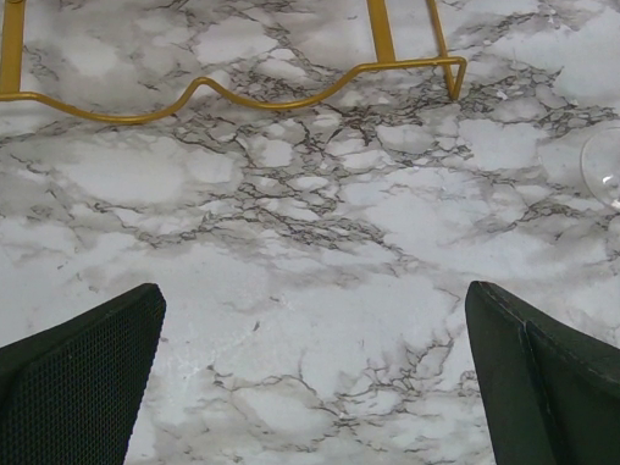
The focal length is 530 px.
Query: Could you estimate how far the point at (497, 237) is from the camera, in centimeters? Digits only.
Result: 34.5
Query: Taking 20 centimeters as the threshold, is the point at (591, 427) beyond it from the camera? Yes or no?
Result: No.
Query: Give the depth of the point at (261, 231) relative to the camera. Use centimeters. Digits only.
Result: 34.3
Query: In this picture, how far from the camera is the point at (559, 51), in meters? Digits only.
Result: 0.395
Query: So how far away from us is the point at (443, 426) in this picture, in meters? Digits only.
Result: 0.306
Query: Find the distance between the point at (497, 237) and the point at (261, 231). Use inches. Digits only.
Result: 6.1
